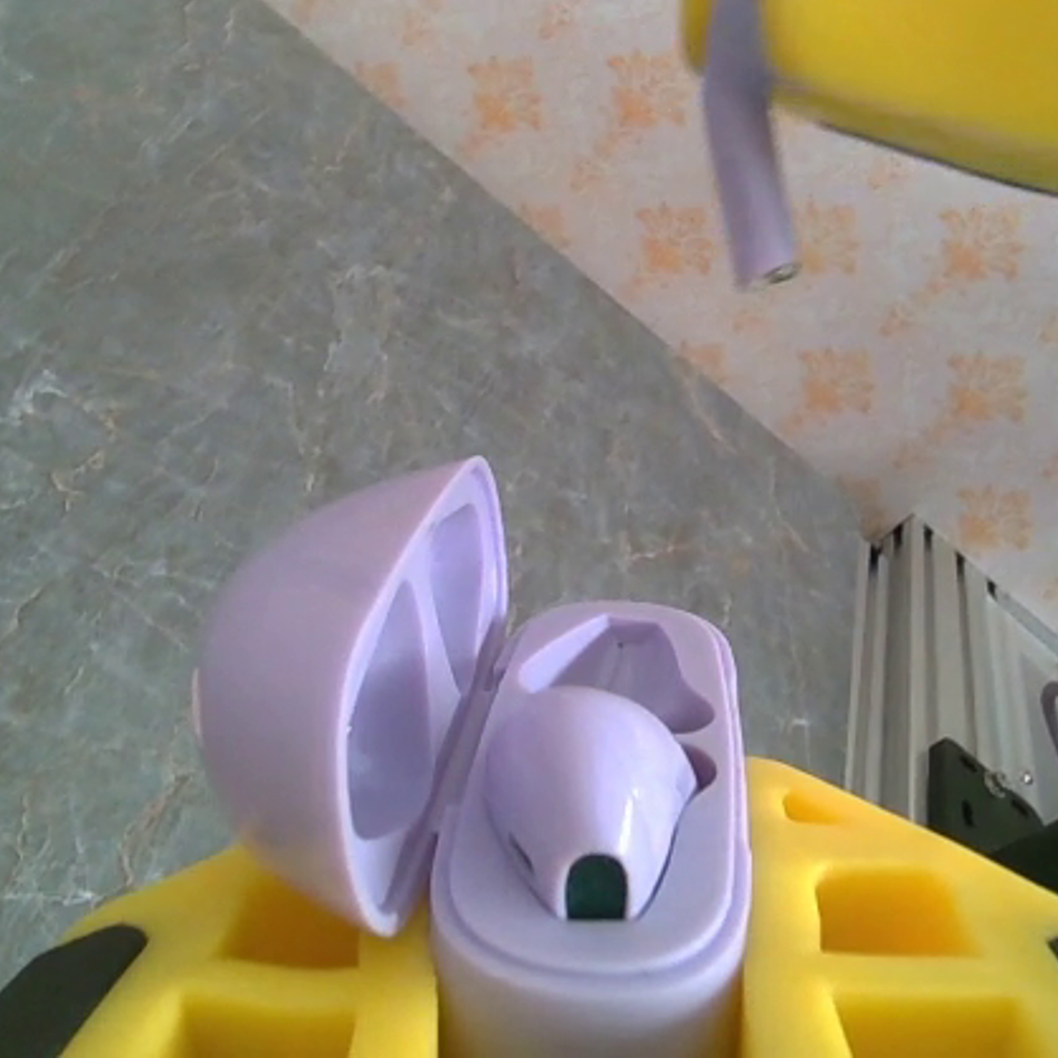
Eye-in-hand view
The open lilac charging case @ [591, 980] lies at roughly 5.4 centimeters from the camera.
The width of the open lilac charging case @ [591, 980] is 4.0 centimeters.
